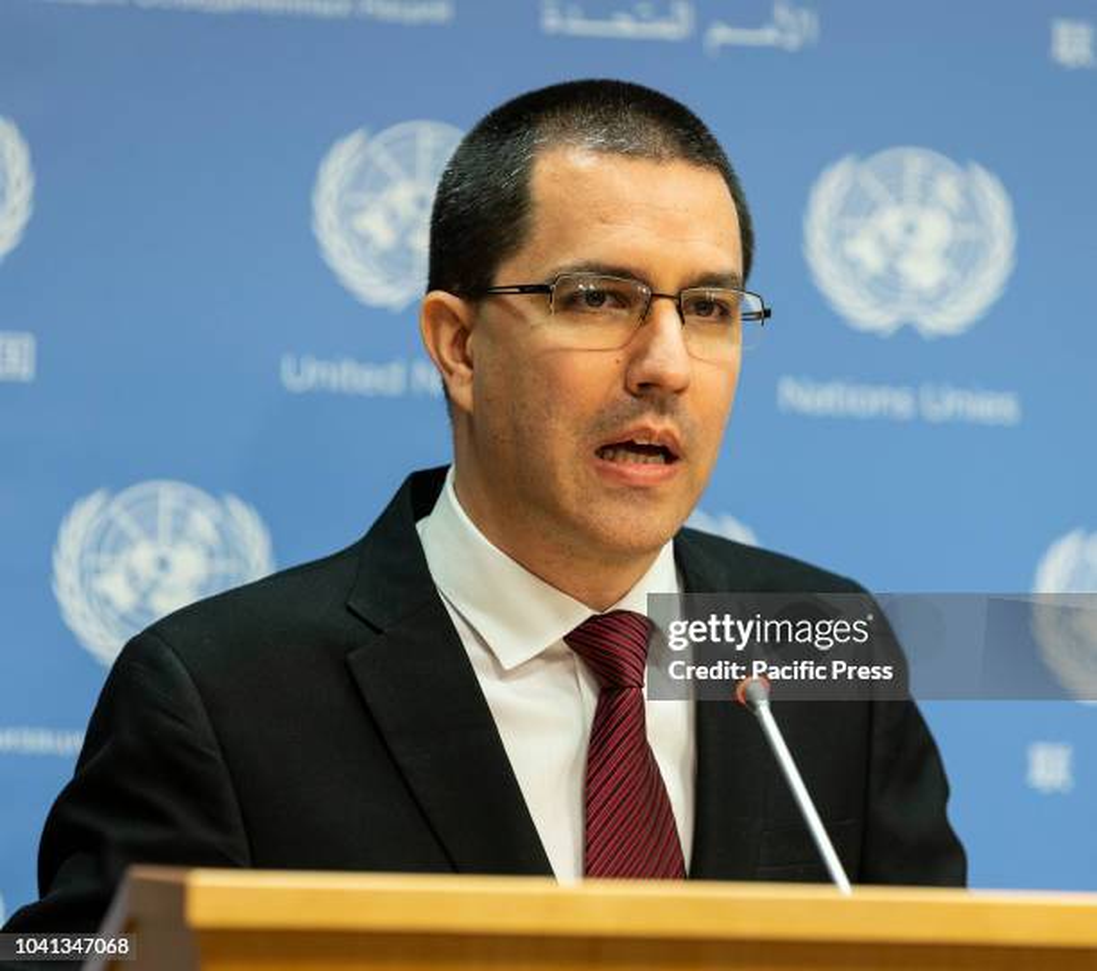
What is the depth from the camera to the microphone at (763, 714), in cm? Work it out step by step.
Opposite edges: (749, 677), (837, 888)
True size across the view: about 10.0 cm
Size in pixels = sqrt((837 - 749)^2 + (888 - 677)^2) = 229 px
Focal length: about 7290 px
Distance from the camera = focal length * true size / size in pixels = 7290 * 10.0 / 229 = 318.3 cm
